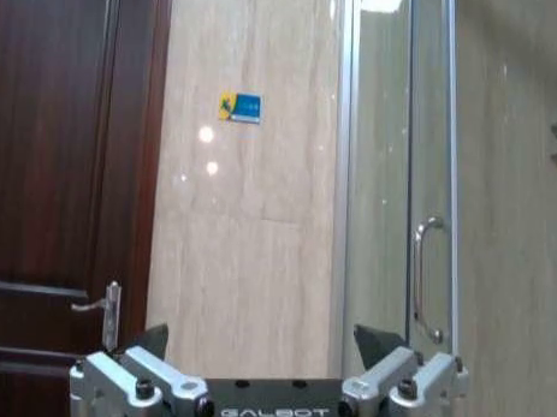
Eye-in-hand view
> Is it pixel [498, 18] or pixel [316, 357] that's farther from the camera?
pixel [498, 18]
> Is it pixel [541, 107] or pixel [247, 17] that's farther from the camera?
pixel [541, 107]
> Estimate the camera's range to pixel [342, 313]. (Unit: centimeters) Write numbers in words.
one hundred nine centimetres
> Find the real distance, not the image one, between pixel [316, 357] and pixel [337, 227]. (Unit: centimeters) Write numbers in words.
twenty-eight centimetres
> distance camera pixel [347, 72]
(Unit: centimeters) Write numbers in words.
one hundred seventeen centimetres
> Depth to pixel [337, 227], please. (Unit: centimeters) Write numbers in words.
one hundred thirteen centimetres
